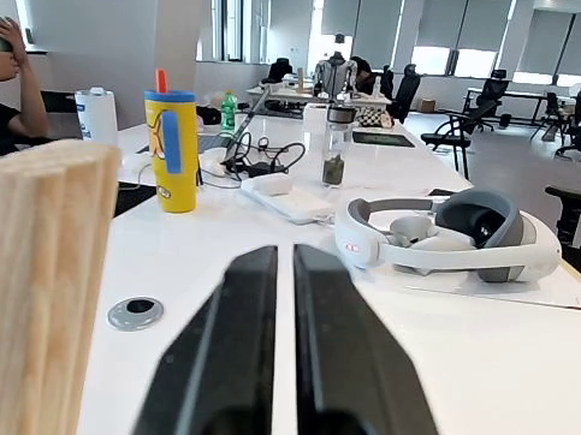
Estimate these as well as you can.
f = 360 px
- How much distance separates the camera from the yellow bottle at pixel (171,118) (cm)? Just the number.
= 59.4
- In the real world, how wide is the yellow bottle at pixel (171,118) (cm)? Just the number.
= 8.0
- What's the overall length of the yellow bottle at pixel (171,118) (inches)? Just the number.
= 8.2
